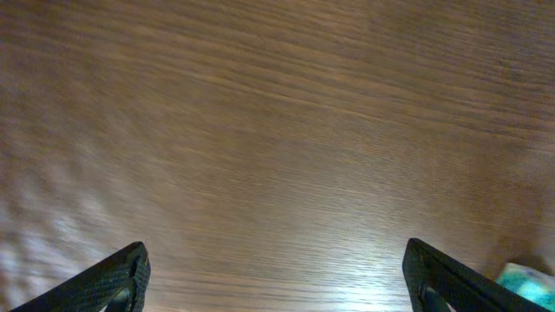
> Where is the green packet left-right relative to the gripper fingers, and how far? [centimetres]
right: 19.4 centimeters
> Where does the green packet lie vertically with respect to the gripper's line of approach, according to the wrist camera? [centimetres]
down: 11.2 centimeters
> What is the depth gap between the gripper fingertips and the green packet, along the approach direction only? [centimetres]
8.2 centimeters
